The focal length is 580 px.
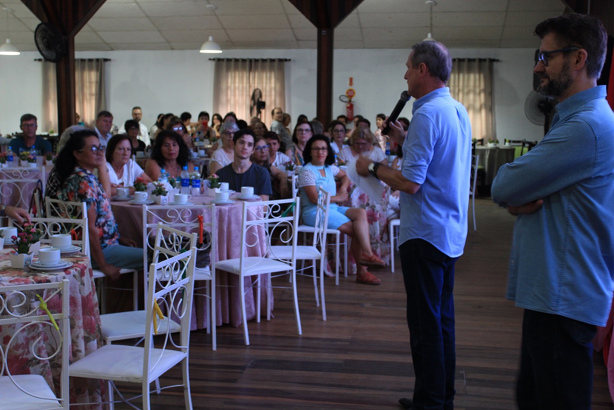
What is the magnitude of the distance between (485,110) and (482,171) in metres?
2.18

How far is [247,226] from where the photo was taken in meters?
3.56

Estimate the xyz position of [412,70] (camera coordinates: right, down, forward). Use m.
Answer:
(0.40, -0.51, 2.23)

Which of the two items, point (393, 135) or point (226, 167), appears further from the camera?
point (226, 167)

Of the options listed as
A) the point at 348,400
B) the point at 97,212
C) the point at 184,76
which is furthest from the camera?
the point at 184,76

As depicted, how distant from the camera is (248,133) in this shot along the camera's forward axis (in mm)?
4469

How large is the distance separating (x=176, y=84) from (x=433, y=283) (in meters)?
12.6

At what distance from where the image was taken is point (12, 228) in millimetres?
2650

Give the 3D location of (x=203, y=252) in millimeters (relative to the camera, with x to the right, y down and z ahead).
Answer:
(-611, 279, 3467)

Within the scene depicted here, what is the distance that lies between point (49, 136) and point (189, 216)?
886cm

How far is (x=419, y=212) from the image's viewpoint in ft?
7.27

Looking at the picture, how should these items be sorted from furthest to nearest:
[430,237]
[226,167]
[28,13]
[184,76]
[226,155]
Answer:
[184,76], [28,13], [226,155], [226,167], [430,237]

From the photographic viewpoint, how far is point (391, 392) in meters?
2.78

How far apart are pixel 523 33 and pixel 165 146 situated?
30.9 feet

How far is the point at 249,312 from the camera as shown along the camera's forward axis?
385 centimetres

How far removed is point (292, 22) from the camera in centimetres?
1187

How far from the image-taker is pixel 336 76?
43.8 feet

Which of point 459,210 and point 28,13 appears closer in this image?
point 459,210

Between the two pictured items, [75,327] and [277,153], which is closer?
[75,327]

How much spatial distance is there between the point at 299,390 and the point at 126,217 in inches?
64.6

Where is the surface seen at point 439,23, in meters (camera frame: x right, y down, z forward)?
(2.61, -3.58, 11.52)

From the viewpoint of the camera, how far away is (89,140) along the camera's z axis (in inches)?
134

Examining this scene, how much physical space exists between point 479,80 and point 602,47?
38.7 ft
